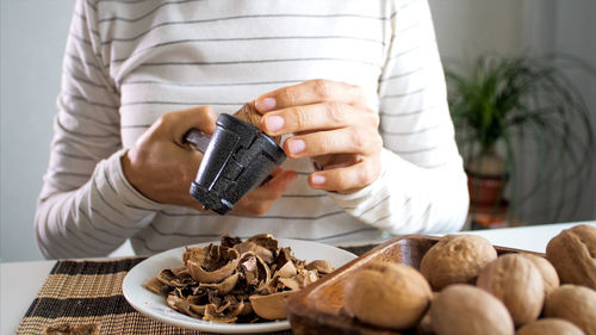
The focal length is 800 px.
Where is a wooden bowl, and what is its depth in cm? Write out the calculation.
Location: (330, 290)
Opposite edges: (290, 323), (542, 254)
Span in pixels = sqrt((542 - 290)^2 + (323 - 254)^2) = 261 px
Actual span ≈ 17.7 cm
Distance from the camera = focal length * actual span / span in pixels = 800 * 17.7 / 261 = 54.3 cm
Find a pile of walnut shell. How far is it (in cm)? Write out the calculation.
Location: (237, 279)
Opposite edges: (149, 289), (333, 270)
Span in pixels = sqrt((333 - 149)^2 + (289 - 270)^2) = 185 px
Actual span ≈ 15.6 cm
Distance from the camera = focal length * actual span / span in pixels = 800 * 15.6 / 185 = 67.5 cm
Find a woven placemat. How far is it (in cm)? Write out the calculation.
Location: (95, 299)
Opposite edges: (31, 303), (371, 246)
Span in pixels = sqrt((371 - 31)^2 + (303 - 246)^2) = 345 px
Actual span ≈ 31.6 cm
Distance from the camera = focal length * actual span / span in pixels = 800 * 31.6 / 345 = 73.3 cm
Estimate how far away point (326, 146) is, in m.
0.750
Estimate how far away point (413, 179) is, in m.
0.923
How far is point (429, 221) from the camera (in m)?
0.977
